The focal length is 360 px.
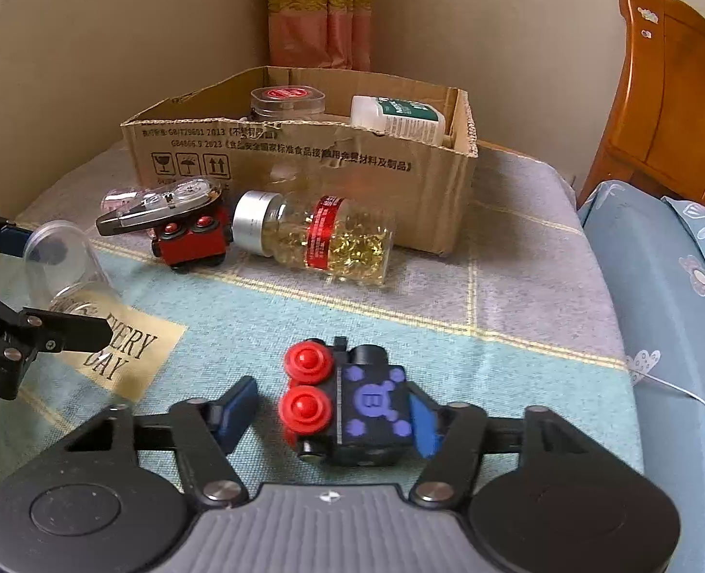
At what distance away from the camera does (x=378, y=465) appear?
0.424 ft

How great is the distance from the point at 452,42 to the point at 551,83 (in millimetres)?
306

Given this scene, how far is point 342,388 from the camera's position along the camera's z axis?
0.123 meters

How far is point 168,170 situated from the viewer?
232 mm

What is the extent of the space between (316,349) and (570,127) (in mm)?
1121

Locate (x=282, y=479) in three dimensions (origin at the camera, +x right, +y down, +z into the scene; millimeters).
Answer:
(-28, 79, 130)

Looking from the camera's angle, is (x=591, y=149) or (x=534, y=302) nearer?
(x=534, y=302)

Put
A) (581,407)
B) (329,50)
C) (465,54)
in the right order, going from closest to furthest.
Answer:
(581,407) → (329,50) → (465,54)

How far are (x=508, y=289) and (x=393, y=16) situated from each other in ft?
3.207

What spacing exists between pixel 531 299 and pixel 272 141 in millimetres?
194

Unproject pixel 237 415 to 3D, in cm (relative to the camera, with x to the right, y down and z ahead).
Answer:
(-3.7, 4.1, 10.5)

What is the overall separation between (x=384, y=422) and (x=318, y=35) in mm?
796

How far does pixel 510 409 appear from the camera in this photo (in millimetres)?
161

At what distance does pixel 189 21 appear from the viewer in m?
0.467

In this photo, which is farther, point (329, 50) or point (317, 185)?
point (329, 50)

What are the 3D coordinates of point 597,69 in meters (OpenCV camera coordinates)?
(0.710, -0.629, 0.707)

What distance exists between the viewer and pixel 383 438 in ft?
0.366

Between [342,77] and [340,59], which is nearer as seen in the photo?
[342,77]

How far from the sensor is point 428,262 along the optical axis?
23.5 cm

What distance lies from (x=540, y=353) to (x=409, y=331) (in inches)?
3.20

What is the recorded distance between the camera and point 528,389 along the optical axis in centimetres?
17.0

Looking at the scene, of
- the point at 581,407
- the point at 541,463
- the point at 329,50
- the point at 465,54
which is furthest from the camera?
the point at 465,54

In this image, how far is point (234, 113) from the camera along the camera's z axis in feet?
1.183
